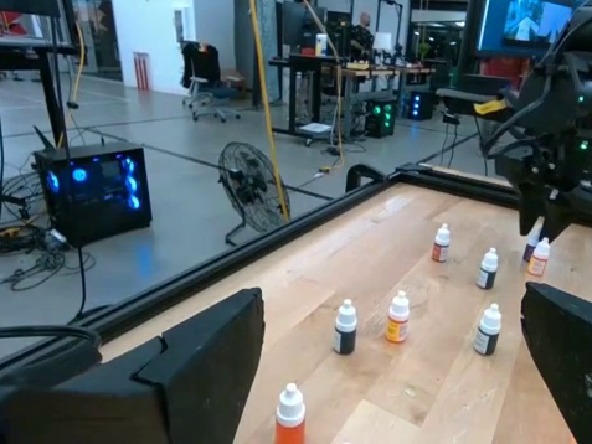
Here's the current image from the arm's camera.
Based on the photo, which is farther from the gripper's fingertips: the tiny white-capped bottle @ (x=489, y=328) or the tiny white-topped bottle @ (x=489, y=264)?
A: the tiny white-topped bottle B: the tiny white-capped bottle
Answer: A: the tiny white-topped bottle
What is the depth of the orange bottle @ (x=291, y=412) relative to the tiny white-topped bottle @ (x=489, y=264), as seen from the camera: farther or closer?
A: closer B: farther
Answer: A: closer
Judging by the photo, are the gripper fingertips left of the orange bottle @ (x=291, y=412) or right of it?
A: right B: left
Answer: A: right
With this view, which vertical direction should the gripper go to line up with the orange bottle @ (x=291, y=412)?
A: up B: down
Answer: B: down
